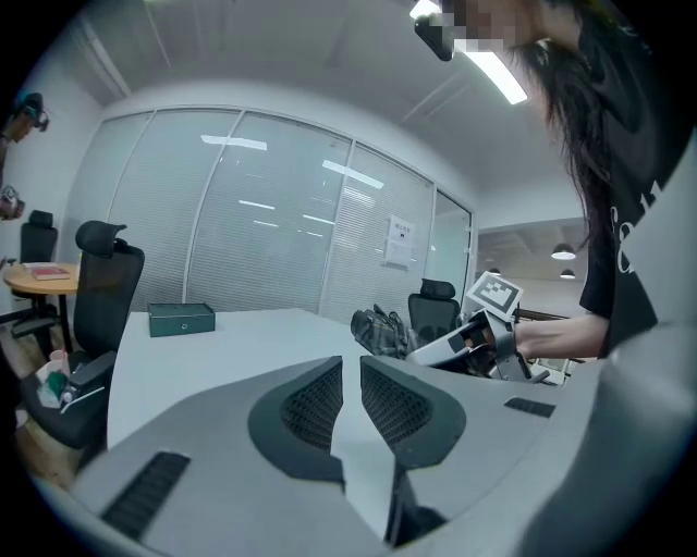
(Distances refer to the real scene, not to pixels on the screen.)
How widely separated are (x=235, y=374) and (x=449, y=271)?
7.574 feet

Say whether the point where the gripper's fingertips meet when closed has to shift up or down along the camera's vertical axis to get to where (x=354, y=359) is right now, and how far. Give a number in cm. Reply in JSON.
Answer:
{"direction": "down", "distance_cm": 24.0}

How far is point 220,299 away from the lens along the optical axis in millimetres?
1037

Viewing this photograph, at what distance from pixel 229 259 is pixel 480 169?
3784 mm

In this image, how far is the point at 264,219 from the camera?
1.12 meters

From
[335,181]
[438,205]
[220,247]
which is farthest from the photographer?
[438,205]

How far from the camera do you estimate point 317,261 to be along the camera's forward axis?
1.30 metres

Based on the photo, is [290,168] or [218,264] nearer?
[218,264]

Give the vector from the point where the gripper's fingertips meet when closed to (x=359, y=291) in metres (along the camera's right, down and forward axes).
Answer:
(0.096, 0.074, 1.340)

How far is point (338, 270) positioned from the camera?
136.6 centimetres

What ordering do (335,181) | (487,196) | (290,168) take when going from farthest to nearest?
1. (487,196)
2. (335,181)
3. (290,168)

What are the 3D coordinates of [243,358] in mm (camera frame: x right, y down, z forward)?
(-307, 241, 405)

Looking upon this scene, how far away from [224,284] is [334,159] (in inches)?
54.52

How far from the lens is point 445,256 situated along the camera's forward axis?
1.91 m

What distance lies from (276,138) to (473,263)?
2833 mm

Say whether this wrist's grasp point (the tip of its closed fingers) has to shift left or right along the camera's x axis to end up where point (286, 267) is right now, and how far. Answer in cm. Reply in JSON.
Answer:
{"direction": "left", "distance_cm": 47.7}

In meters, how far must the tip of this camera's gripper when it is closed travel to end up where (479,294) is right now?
0.19

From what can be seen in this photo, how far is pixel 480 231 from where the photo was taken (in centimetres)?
209.1

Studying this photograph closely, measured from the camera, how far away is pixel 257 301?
1144 millimetres

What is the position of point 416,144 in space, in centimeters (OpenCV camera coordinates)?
(84.2, -163.9, 161.0)

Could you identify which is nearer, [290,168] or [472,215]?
[290,168]

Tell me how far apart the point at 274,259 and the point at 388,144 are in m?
1.67

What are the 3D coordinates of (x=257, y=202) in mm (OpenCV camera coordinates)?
(-688, -563, 1094)

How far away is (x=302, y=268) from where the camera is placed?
125.6cm

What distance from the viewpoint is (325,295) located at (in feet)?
4.38

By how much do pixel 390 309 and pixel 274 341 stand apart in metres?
1.24

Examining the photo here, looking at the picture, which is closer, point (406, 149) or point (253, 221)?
point (253, 221)
